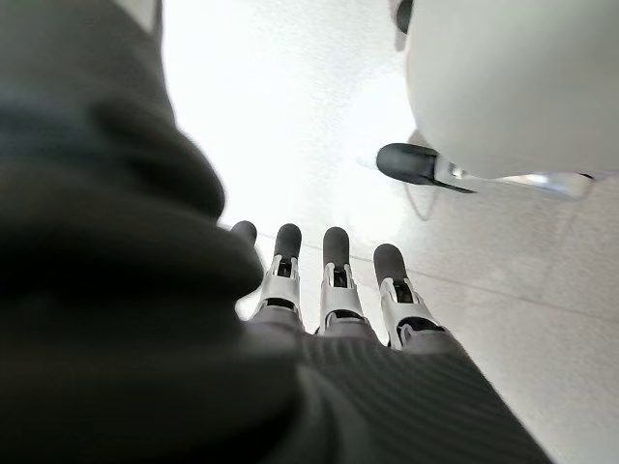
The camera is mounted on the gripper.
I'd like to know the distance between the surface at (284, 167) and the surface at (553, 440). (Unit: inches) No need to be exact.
26 inches
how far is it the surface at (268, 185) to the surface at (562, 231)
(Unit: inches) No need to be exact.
19 inches
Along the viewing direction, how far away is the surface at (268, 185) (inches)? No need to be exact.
23 inches
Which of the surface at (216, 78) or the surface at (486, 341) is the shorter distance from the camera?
The surface at (486, 341)
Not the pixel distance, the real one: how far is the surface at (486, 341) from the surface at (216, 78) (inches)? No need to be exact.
27 inches
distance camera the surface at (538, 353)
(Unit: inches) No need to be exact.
18 inches
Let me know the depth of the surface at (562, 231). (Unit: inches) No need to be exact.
17 inches
